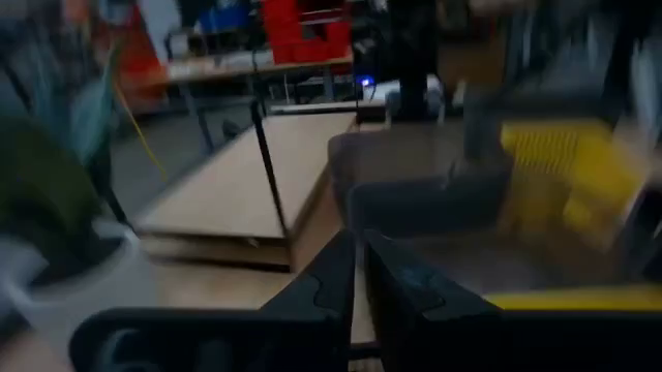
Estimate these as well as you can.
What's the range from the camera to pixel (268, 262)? About 0.383 m from the camera.
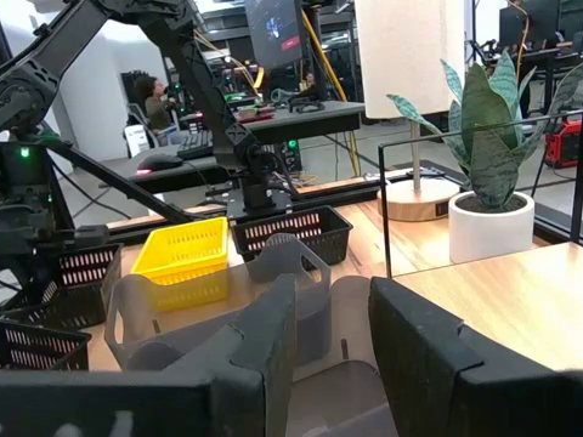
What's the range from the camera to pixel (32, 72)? About 0.474 m from the camera.
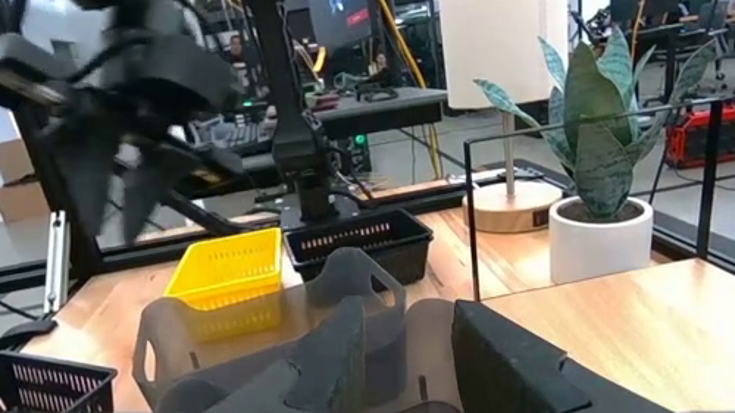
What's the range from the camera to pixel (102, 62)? About 0.327 m from the camera.
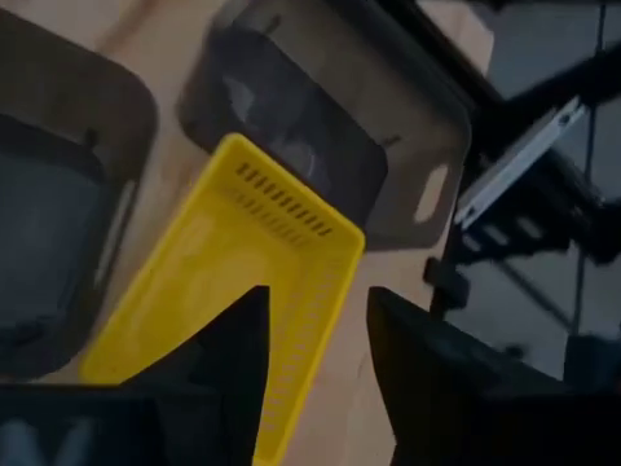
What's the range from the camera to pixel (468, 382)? About 0.062 m from the camera.
